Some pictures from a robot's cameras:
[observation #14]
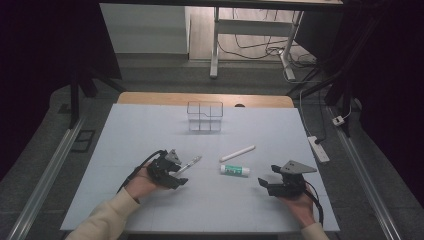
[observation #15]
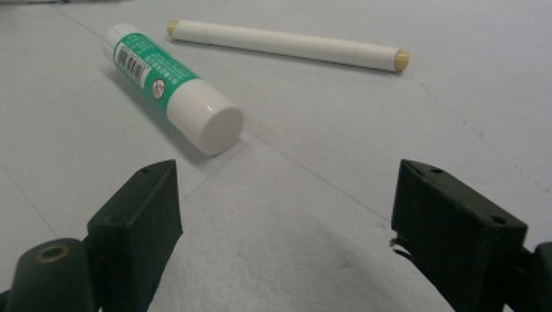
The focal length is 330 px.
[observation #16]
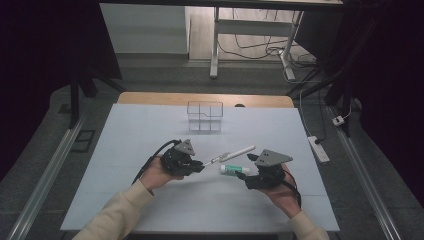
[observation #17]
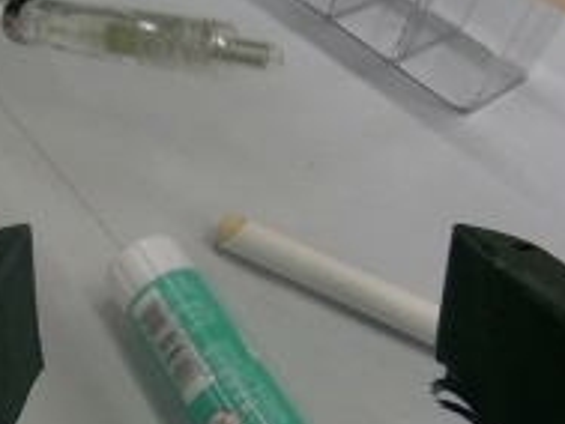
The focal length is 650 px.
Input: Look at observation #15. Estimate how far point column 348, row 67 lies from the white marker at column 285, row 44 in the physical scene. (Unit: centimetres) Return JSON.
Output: {"value_cm": 3.9}
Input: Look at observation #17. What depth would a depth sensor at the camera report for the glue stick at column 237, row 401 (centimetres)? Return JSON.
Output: {"value_cm": 16.3}
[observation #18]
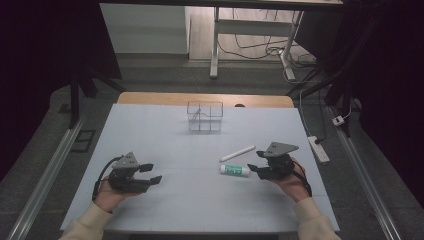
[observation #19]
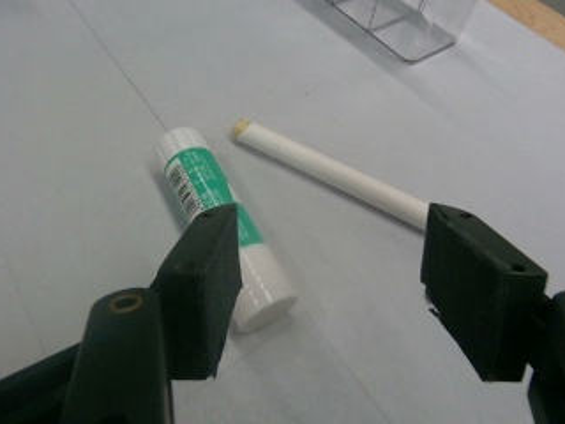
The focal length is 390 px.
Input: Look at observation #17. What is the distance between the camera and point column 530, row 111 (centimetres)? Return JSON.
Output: {"value_cm": 31.9}
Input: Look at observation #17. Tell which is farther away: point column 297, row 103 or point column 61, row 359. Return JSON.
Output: {"value": "point column 297, row 103"}
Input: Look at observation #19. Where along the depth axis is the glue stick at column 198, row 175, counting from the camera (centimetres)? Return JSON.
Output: {"value_cm": 16.8}
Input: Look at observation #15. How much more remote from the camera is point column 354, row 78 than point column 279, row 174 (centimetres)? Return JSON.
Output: {"value_cm": 4.3}
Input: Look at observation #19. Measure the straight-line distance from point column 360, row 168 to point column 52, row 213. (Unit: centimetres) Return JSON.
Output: {"value_cm": 15.5}
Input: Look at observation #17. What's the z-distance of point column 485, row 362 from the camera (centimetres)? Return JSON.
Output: {"value_cm": 9.4}
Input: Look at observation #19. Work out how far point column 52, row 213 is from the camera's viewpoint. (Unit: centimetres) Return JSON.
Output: {"value_cm": 18.1}
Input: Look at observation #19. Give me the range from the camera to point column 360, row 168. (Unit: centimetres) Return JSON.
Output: {"value_cm": 21.1}
